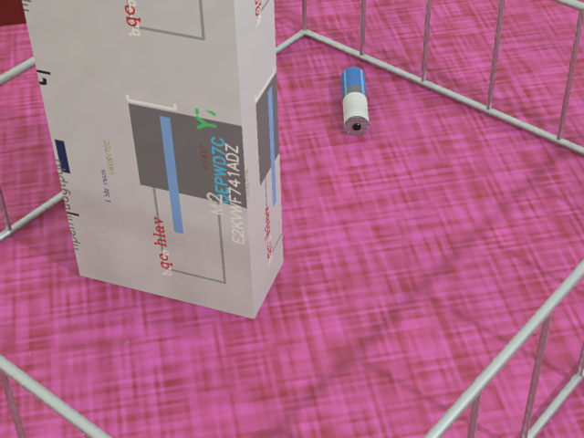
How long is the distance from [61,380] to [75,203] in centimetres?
8.2

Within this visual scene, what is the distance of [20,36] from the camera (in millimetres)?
719

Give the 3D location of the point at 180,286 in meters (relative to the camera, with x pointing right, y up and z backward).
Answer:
(-0.054, -0.033, -0.529)

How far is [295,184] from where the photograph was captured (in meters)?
0.601

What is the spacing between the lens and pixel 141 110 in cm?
46.2

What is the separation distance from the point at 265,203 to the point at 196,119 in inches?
2.60

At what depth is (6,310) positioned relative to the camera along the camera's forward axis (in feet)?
1.754

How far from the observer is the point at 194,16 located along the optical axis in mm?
421

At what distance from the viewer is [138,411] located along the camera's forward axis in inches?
19.17

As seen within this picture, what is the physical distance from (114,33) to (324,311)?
0.173m

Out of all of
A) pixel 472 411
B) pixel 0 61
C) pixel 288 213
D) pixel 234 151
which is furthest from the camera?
pixel 0 61

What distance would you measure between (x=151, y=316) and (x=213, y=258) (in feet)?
0.159

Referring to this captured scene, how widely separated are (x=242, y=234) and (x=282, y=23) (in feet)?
0.889

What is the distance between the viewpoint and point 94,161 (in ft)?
1.617

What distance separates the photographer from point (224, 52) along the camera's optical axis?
42.7 cm

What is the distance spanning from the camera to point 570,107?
25.54 inches

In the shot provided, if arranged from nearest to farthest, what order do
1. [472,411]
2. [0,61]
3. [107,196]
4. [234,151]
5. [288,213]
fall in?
[472,411] → [234,151] → [107,196] → [288,213] → [0,61]

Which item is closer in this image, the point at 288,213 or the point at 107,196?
the point at 107,196

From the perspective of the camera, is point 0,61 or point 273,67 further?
point 0,61

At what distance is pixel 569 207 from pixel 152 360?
0.236 meters

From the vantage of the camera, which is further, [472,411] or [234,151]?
[234,151]

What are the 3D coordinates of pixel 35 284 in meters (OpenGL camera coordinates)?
(-0.128, -0.033, -0.548)

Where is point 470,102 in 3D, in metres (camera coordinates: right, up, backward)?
(0.105, 0.069, -0.646)
